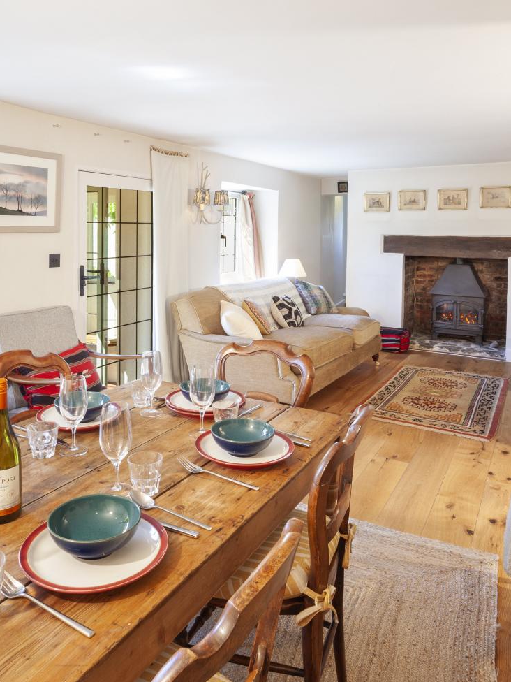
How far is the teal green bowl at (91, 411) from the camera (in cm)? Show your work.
Edge pixels: (54, 407), (109, 397)
Actual size ≈ 19.8 cm
Size in pixels = sqrt((109 - 54)^2 + (407 - 397)^2) = 56 px
Focal length ≈ 590 px
Depth = focal length * actual size / size in pixels = 590 * 19.8 / 56 = 208.6 cm
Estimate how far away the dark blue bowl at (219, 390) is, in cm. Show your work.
Edge pixels: (180, 391), (230, 389)
Actual size ≈ 18.4 cm
Size in pixels = sqrt((230 - 180)^2 + (391 - 389)^2) = 50 px
Depth = focal length * actual size / size in pixels = 590 * 18.4 / 50 = 217.1 cm
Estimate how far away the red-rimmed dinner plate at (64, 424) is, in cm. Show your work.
Edge pixels: (35, 415), (100, 422)
Actual size ≈ 21.7 cm
Size in pixels = sqrt((100 - 35)^2 + (422 - 415)^2) = 65 px
Depth = focal length * actual size / size in pixels = 590 * 21.7 / 65 = 197.0 cm
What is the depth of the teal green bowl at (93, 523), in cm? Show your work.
Edge pixels: (46, 522), (140, 522)
Actual size ≈ 19.9 cm
Size in pixels = 140 - 46 = 94 px
Depth = focal length * actual size / size in pixels = 590 * 19.9 / 94 = 124.9 cm
